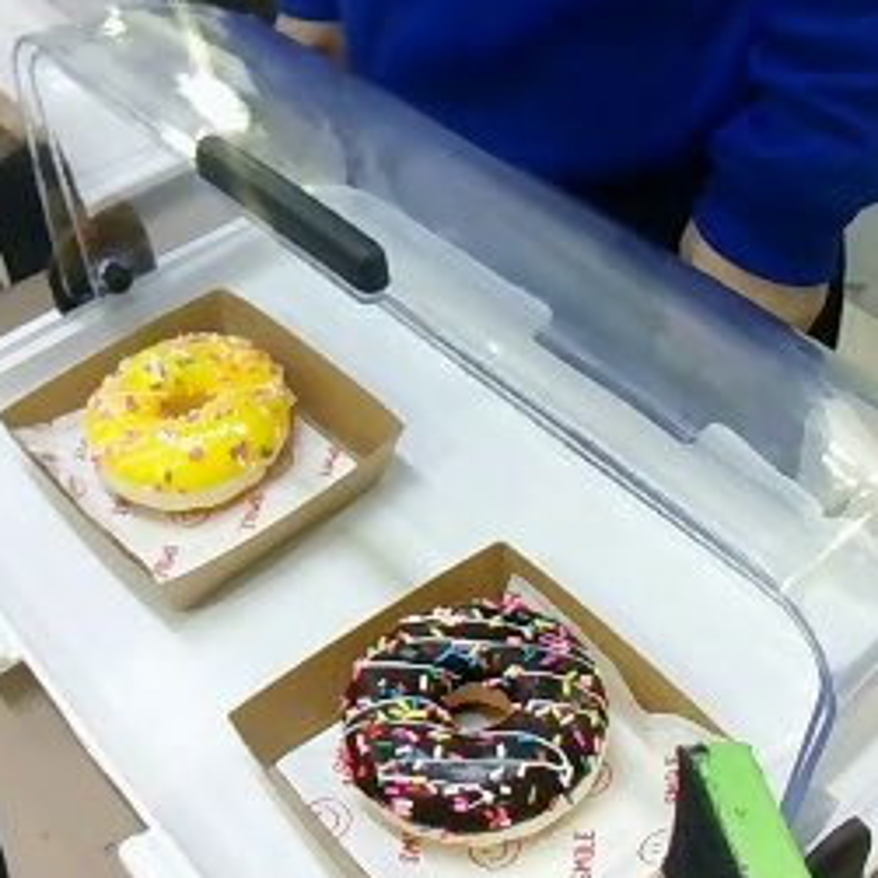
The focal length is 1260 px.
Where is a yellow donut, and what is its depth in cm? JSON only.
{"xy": [190, 421], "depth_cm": 54.9}
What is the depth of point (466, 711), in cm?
42.7
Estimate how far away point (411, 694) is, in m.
0.435
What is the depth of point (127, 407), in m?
0.559
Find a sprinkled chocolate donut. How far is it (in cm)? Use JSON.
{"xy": [439, 774], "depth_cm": 41.2}
